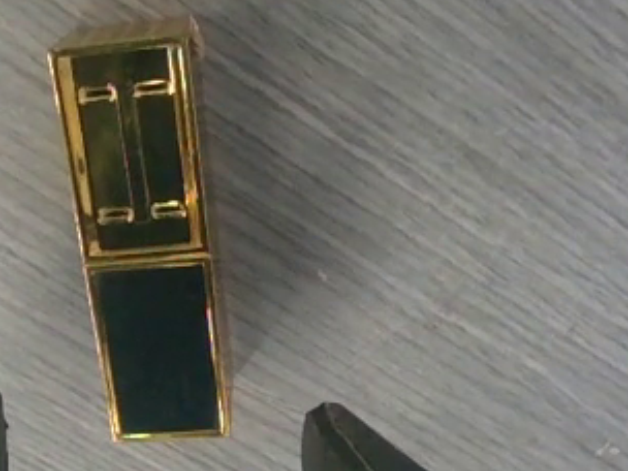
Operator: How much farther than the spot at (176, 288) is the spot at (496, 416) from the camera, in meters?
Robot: about 0.044 m
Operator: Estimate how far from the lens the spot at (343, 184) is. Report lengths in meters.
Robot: about 0.173 m
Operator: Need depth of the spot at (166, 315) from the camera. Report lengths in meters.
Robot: about 0.151 m
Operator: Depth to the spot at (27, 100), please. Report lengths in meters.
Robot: about 0.164 m
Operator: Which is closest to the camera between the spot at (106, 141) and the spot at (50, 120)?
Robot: the spot at (106, 141)
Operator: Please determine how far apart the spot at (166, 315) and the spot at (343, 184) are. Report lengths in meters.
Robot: about 0.044 m
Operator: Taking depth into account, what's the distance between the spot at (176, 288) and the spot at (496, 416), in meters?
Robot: about 0.081 m
